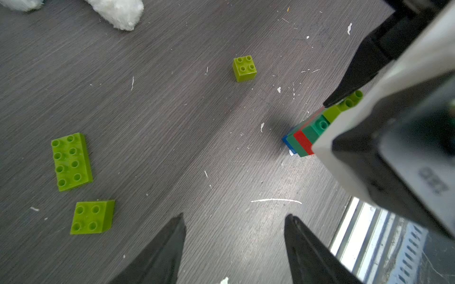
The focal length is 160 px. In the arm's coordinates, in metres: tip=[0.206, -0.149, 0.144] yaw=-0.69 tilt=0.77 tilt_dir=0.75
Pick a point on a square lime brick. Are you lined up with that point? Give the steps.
Square lime brick: at (92, 217)
Going straight down, the gripper lands at: (220, 204)
Error right in the image ~ -0.147 m
Error up in the image ~ -0.009 m
Image right, in the arm's axes = (cos(yaw), sin(yaw)) = (cos(-0.69), sin(-0.69)) = (0.771, -0.637)
Image up, in the arm's axes = (-sin(yaw), cos(yaw)) = (0.637, 0.771)
Move = error right * image right + error up * image up = -0.147 * (0.771, -0.637) + (-0.009) * (0.637, 0.771) = (-0.119, 0.087) m
Target = tip + move = (0.206, -0.149) + (-0.119, 0.087) = (0.087, -0.062) m
Distance to move = sqrt((-0.119)**2 + 0.087**2) = 0.147 m
Lined up (within 0.02 m)? 0.147 >= 0.02, so no
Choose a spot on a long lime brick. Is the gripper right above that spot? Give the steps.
Long lime brick: at (71, 162)
Going straight down, the gripper lands at: (220, 204)
Error right in the image ~ -0.185 m
Error up in the image ~ 0.050 m
Image right, in the arm's axes = (cos(yaw), sin(yaw)) = (cos(-0.69), sin(-0.69)) = (0.771, -0.637)
Image up, in the arm's axes = (-sin(yaw), cos(yaw)) = (0.637, 0.771)
Move = error right * image right + error up * image up = -0.185 * (0.771, -0.637) + 0.050 * (0.637, 0.771) = (-0.111, 0.156) m
Target = tip + move = (0.206, -0.149) + (-0.111, 0.156) = (0.095, 0.007) m
Distance to move = sqrt((-0.111)**2 + 0.156**2) = 0.191 m
Lined up (within 0.02 m)? 0.191 >= 0.02, so no
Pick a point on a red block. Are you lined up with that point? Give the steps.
Red block: at (305, 137)
Going straight down, the gripper lands at: (220, 204)
Error right in the image ~ 0.092 m
Error up in the image ~ 0.072 m
Image right, in the arm's axes = (cos(yaw), sin(yaw)) = (cos(-0.69), sin(-0.69)) = (0.771, -0.637)
Image up, in the arm's axes = (-sin(yaw), cos(yaw)) = (0.637, 0.771)
Move = error right * image right + error up * image up = 0.092 * (0.771, -0.637) + 0.072 * (0.637, 0.771) = (0.117, -0.003) m
Target = tip + move = (0.206, -0.149) + (0.117, -0.003) = (0.323, -0.152) m
Distance to move = sqrt(0.117**2 + (-0.003)**2) = 0.117 m
Lined up (within 0.02 m)? 0.117 >= 0.02, so no
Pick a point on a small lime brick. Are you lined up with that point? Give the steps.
Small lime brick: at (244, 68)
Going straight down, the gripper lands at: (220, 204)
Error right in the image ~ 0.034 m
Error up in the image ~ 0.191 m
Image right, in the arm's axes = (cos(yaw), sin(yaw)) = (cos(-0.69), sin(-0.69)) = (0.771, -0.637)
Image up, in the arm's axes = (-sin(yaw), cos(yaw)) = (0.637, 0.771)
Move = error right * image right + error up * image up = 0.034 * (0.771, -0.637) + 0.191 * (0.637, 0.771) = (0.148, 0.126) m
Target = tip + move = (0.206, -0.149) + (0.148, 0.126) = (0.354, -0.023) m
Distance to move = sqrt(0.148**2 + 0.126**2) = 0.194 m
Lined up (within 0.02 m)? 0.194 >= 0.02, so no
